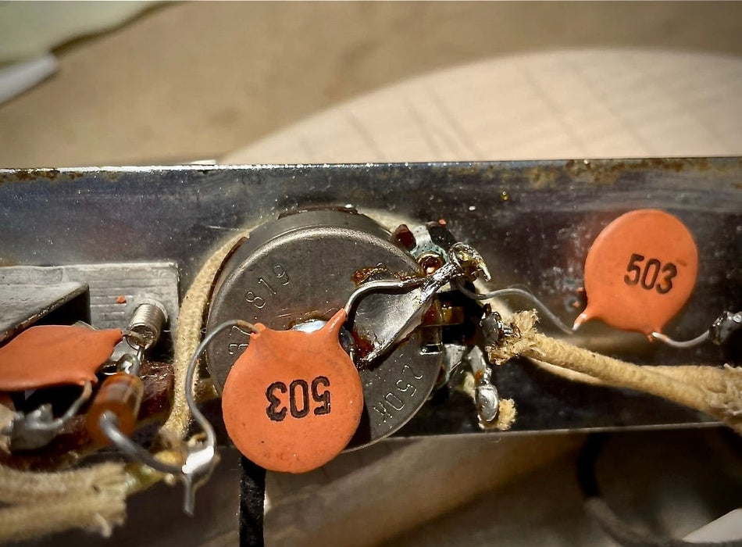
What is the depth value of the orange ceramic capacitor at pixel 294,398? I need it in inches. About 3.3 in
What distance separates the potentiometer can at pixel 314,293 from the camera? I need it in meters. About 0.087 m
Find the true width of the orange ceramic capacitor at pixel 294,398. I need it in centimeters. About 1.3 cm
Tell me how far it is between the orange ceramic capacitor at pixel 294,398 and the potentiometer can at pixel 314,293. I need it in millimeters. About 11 mm
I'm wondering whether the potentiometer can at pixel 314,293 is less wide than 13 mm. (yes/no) No
